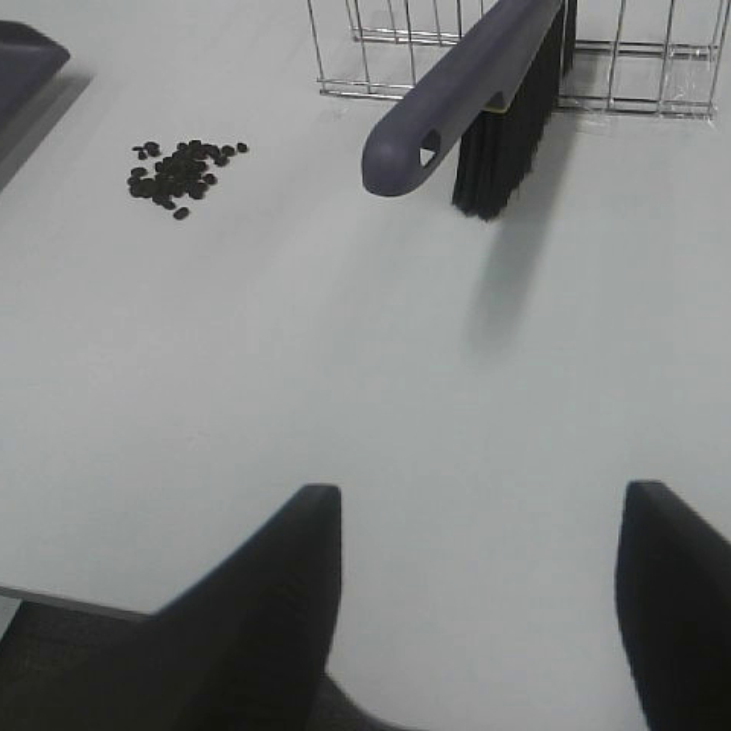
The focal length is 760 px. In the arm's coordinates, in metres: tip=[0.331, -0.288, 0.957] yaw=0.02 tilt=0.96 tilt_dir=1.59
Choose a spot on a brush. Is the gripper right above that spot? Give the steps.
Brush: at (463, 84)
Where the gripper would land: below the image
Offset right in the image ≈ -0.002 m
Offset up in the image ≈ 0.258 m
Image right, in the arm's axes = (cos(yaw), sin(yaw)) = (cos(0.02), sin(0.02)) = (1.000, 0.020)
Image up, in the arm's axes = (-sin(yaw), cos(yaw)) = (-0.020, 1.000)
Move = offset right × image right + offset up × image up = -0.002 × (1.000, 0.020) + 0.258 × (-0.020, 1.000) = (-0.007, 0.258) m
Target = tip + move = (0.331, -0.288) + (-0.007, 0.258) = (0.324, -0.030) m
Length of the move = √((-0.007)² + 0.258²) = 0.258 m
Lined up (within 0.02 m)? 0.258 ≥ 0.02, so no
